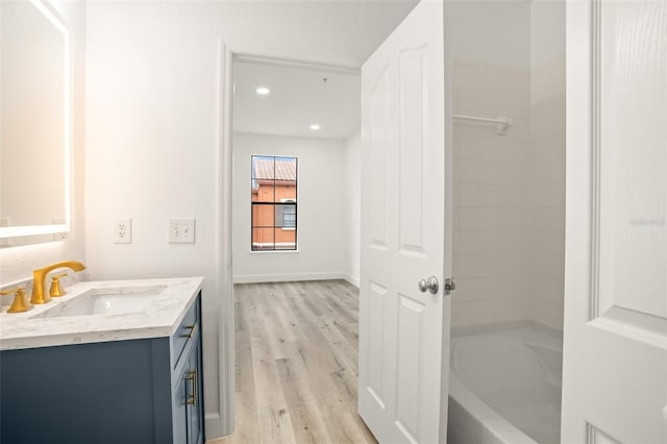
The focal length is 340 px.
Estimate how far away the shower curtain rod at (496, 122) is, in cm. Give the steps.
Edge pixels: (453, 114), (507, 132)
Physical span: about 35.2 cm
Span in the image = sqrt((507 - 453)^2 + (132 - 114)^2) = 57 px
Depth = focal length * physical span / span in the image = 340 * 35.2 / 57 = 210.0 cm
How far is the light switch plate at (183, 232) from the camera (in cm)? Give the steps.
Edge pixels: (168, 231), (195, 231)
Physical span: about 14.0 cm
Span in the image = 195 - 168 = 27 px
Depth = focal length * physical span / span in the image = 340 * 14.0 / 27 = 176.3 cm
